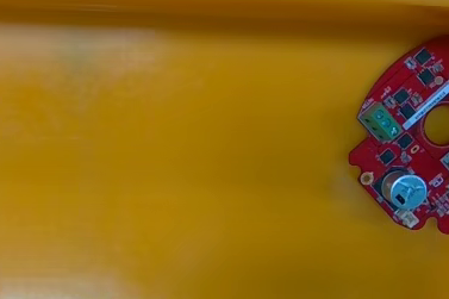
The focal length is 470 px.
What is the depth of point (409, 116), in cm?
21.4
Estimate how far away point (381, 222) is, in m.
0.239
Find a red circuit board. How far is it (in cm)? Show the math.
Location: (423, 79)
Opposite edges: (423, 44), (423, 225)
Apparent size = 225 - 44 = 181 px
True size: about 8.3 cm
Depth = focal length * true size / apparent size = 470 * 8.3 / 181 = 21.6 cm
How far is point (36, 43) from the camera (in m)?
0.203
